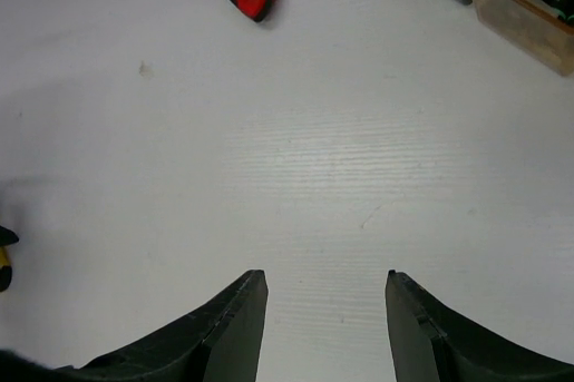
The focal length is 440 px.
State whether the tan bin near (523,15) appears left or right of the gripper. Answer in a sentence.

To grasp the tan bin near (523,15), the jaws have to slide right.

The tan bin near (523,15) — how far ahead of the fingertips along the approach axis? Answer in a sentence.

Along the tool axis, the tan bin near (523,15) sits beyond the tool tip by 15.6cm.

